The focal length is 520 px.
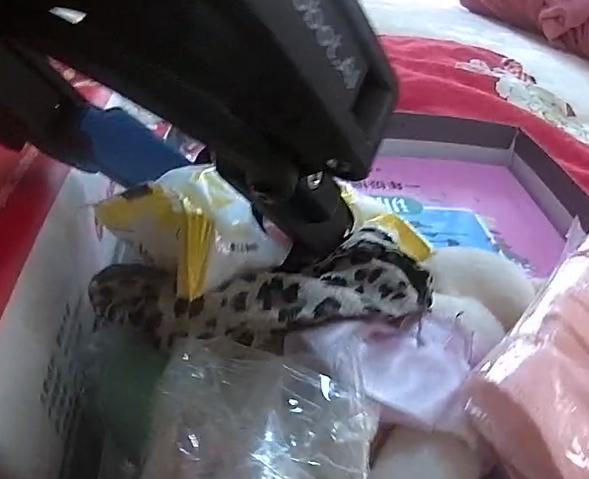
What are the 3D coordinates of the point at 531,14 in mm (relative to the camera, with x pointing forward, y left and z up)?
(897, -461, 469)

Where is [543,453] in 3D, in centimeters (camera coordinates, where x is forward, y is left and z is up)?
(8.8, -4.9, -3.8)

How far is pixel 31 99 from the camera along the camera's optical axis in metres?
0.114

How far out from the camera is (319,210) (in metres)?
0.120

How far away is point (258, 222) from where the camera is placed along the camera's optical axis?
5.13 inches

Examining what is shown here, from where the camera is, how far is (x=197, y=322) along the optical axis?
0.400 feet

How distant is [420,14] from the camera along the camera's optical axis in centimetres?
93.2

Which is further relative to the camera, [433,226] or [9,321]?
[433,226]

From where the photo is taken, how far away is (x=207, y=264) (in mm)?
120

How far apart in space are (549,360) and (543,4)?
986mm

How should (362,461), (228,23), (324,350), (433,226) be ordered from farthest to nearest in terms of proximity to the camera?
(433,226) → (324,350) → (362,461) → (228,23)

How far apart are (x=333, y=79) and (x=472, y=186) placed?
262mm

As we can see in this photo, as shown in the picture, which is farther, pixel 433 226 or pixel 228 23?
pixel 433 226

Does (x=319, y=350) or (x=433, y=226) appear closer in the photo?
(x=319, y=350)

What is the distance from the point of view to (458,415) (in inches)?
4.03

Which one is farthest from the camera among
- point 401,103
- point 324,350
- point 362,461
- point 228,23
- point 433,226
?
point 401,103

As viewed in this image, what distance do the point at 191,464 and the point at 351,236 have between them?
0.079 meters

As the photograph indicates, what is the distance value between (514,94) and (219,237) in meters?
0.445

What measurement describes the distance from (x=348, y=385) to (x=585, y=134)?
44.0cm

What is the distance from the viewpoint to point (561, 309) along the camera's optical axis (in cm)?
11.8

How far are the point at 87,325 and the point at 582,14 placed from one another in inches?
37.82

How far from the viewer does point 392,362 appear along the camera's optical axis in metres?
0.113

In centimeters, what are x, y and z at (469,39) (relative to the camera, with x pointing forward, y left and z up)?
(76.4, -27.5, 33.0)
